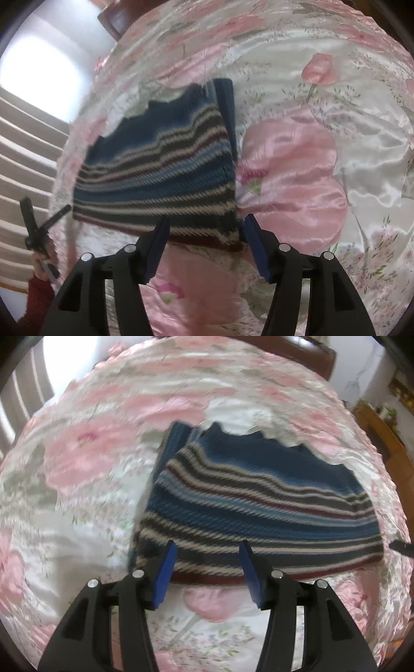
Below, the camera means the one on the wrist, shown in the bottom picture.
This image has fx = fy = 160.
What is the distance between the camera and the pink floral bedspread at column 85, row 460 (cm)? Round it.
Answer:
Approximately 20 centimetres.
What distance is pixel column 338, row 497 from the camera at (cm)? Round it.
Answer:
Approximately 23 centimetres.
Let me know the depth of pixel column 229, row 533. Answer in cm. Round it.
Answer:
Approximately 18 centimetres.
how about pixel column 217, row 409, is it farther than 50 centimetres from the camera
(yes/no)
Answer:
No.
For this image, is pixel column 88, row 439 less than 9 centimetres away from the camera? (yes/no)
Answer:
No.
